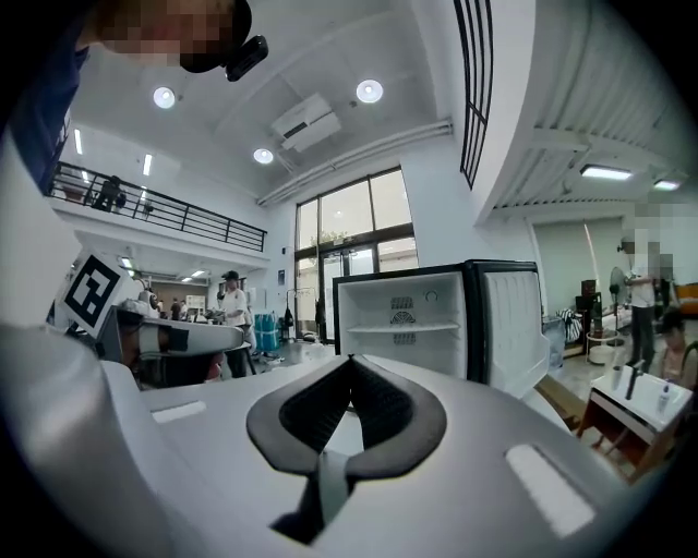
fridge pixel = x=419, y=316
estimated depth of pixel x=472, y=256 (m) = 2.5
